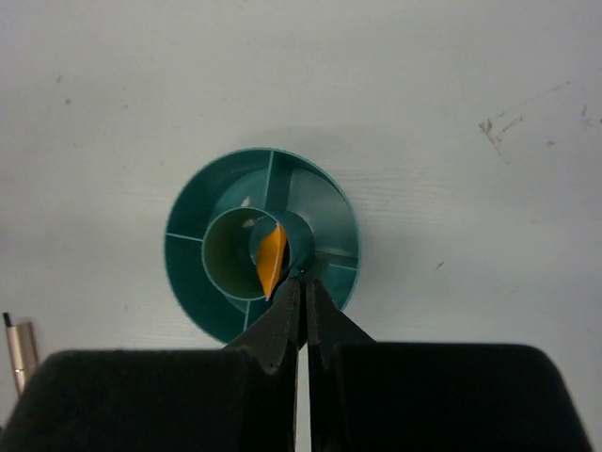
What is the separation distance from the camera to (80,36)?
0.393 metres

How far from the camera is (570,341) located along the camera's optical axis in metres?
0.317

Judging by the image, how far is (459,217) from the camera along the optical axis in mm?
332

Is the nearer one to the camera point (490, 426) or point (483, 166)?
point (490, 426)

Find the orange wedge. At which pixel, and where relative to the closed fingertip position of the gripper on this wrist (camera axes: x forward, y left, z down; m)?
(271, 259), offset (0.083, 0.019, -0.004)

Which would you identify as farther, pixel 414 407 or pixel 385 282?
pixel 385 282

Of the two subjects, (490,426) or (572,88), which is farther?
(572,88)

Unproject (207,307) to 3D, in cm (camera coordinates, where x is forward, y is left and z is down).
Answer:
(29.9, 8.0, 6.4)

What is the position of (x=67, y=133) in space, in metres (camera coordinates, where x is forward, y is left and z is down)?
(0.398, 0.259, -0.104)

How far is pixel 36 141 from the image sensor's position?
0.405 metres

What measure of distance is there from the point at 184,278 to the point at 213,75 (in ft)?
0.676

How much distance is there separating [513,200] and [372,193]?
122mm

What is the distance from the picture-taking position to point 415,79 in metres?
0.336

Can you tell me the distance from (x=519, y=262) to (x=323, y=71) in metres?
0.250

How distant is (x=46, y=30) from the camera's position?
400mm

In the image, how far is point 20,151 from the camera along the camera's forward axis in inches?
16.08

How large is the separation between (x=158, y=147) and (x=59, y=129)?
0.396ft

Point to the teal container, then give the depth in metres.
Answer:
[189, 283], 0.299 metres

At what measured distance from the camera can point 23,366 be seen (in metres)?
0.393
